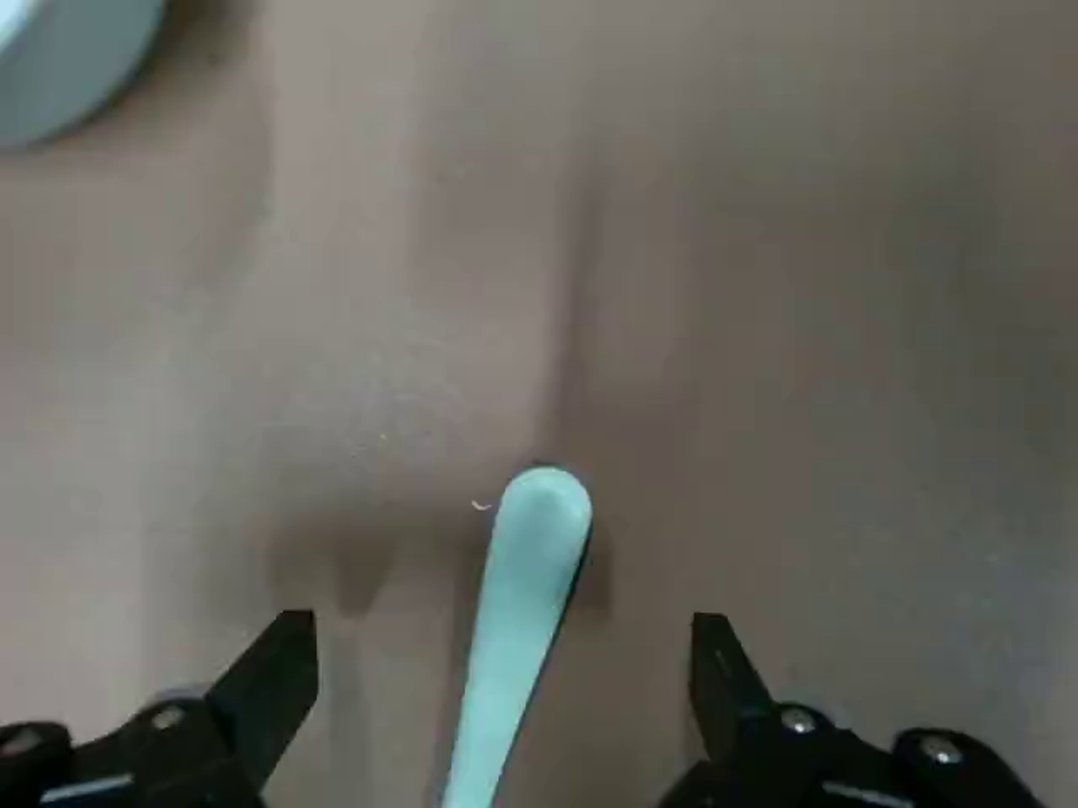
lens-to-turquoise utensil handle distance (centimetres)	15.3
